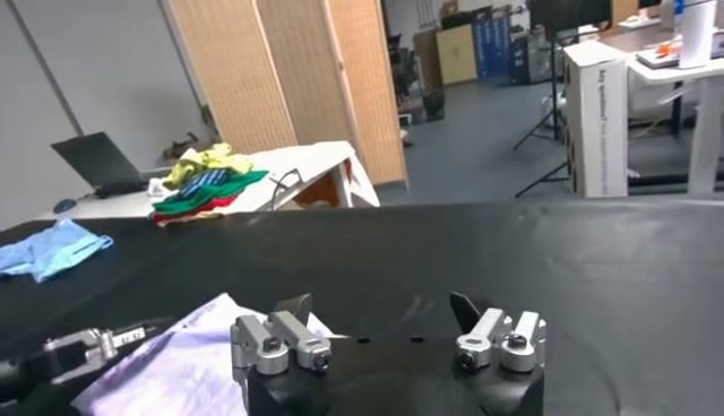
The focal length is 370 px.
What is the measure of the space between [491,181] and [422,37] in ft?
16.847

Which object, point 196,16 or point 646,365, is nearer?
point 646,365

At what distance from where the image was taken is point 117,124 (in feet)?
11.525

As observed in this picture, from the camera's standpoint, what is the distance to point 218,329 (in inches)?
16.22

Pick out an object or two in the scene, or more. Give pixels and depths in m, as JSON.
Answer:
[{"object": "shirt", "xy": [182, 363], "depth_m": 0.363}]

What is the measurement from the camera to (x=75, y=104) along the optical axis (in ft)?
10.588

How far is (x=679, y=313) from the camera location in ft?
1.065

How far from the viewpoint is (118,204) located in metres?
1.419

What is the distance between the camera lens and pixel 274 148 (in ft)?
8.546

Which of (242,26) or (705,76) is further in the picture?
(242,26)

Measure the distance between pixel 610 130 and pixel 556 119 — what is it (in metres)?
2.177

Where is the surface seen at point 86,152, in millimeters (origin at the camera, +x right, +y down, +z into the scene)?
(-1061, -239, 1408)

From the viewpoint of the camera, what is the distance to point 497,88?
5776 mm

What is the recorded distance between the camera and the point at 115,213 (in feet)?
4.227

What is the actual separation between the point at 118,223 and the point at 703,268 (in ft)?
4.331

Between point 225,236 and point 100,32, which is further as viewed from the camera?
point 100,32

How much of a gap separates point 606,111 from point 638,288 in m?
0.908

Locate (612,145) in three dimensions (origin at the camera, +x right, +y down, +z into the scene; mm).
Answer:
(740, -206, 1099)
